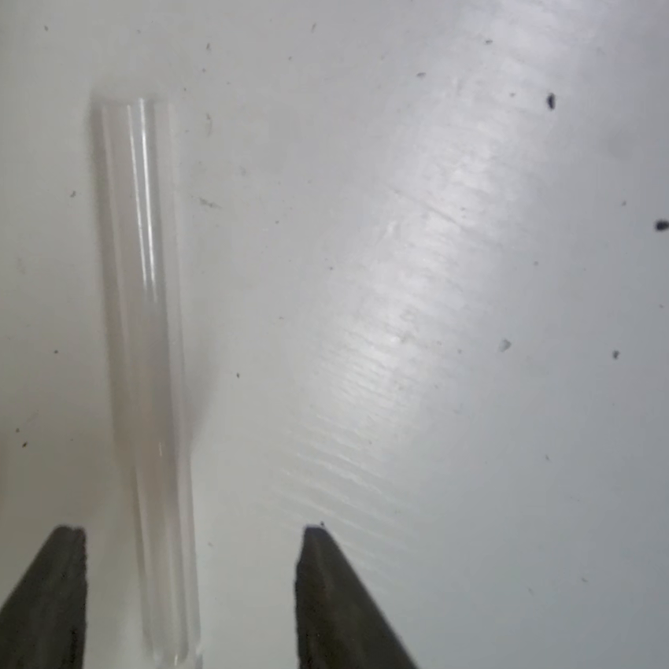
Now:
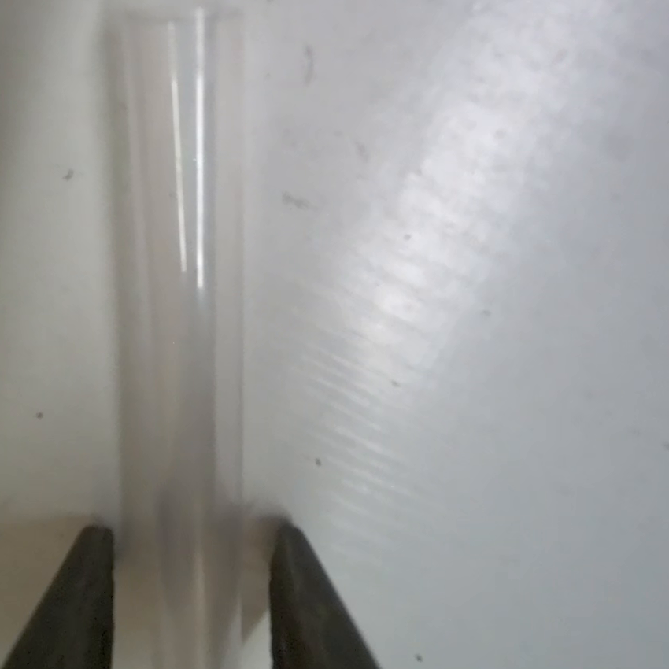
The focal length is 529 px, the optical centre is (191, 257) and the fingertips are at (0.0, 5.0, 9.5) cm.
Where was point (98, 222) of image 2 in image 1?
[91, 222]
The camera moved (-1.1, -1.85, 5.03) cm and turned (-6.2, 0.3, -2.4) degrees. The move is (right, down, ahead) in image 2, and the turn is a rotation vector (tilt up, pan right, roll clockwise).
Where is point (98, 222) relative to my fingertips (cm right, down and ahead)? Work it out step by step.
Match in image 1: (91, 222)
Lens distortion: small
With the camera's turn undone = (91, 222) rotated by (6.2, -0.3, 2.4) degrees = (90, 160)
Parallax in y = 160 - 222 = -62 px
Pixels from centre = 160 - 257 = -97 px
Depth = (focal length * move down - pixels from centre * move ahead) / parallax = (529 * (-1.85) - (-97) * 5.03) / (-62) = (-978.65 - (-487.91)) / (-62) = -490.74 / (-62) = 7.9 cm
Right of the camera = (x - centre x) * depth / focal length = (98 - 191) * 7.9 / 529 = -1.4 cm
Down from the camera = (y - centre y) * depth / focal length = (222 - 257) * 7.9 / 529 = -0.5 cm
Offset = (right, down, depth) - fingertips = (-1.4, -0.5, 7.9) - (0.0, 5.0, 9.5) = (-1.4, -5.5, -1.6) cm
Would closing now pinch that exact spot? no
